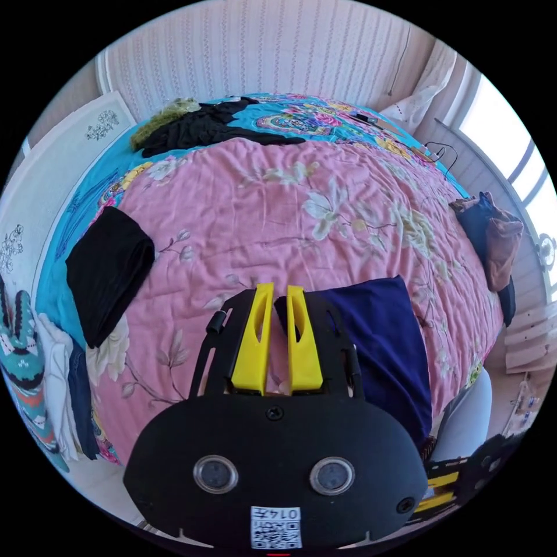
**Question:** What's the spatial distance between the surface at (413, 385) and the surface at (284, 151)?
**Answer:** 25.8 inches

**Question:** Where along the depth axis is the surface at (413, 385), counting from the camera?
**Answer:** 7.6 inches

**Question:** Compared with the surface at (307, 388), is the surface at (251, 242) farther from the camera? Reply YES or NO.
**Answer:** YES

